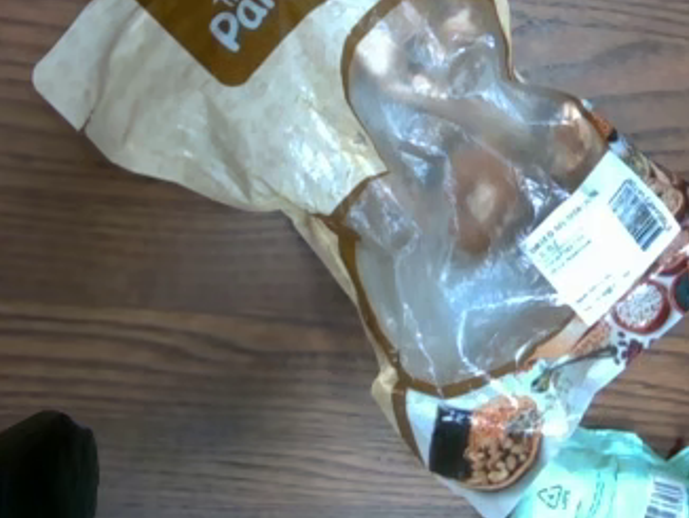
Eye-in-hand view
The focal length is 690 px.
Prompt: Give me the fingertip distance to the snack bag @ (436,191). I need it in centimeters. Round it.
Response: Something like 14 cm.

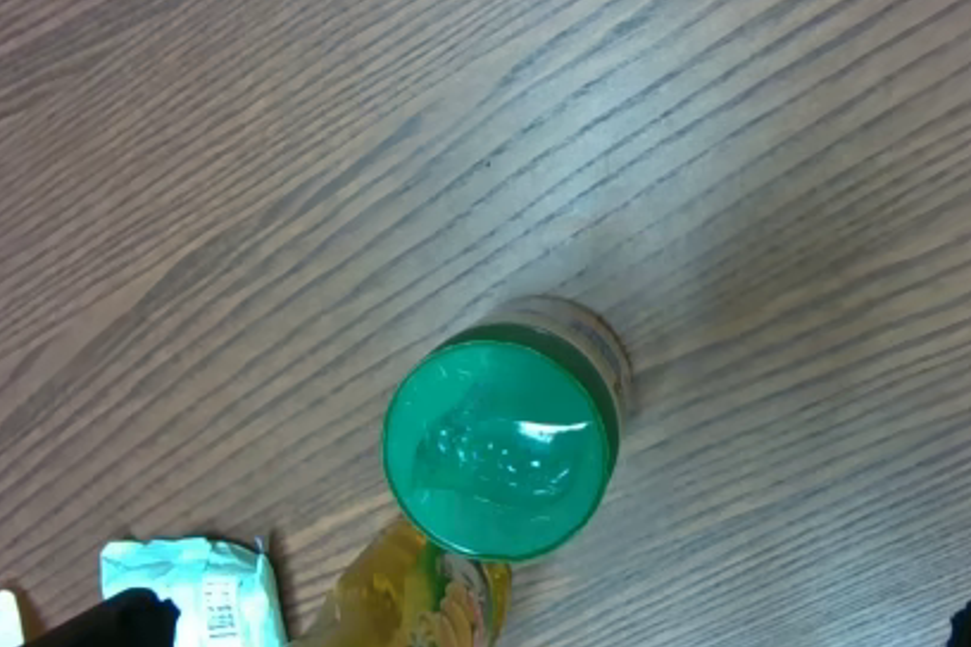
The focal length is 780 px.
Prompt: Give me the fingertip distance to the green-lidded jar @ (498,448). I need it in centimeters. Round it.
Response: Something like 12 cm.

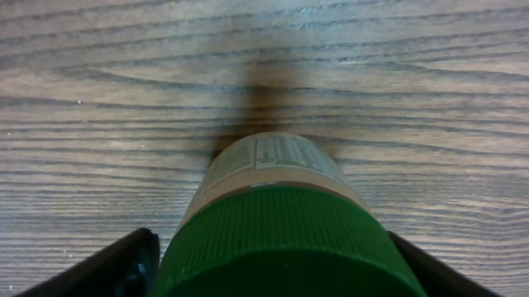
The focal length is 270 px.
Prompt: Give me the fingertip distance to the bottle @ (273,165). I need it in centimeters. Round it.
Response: Something like 3 cm.

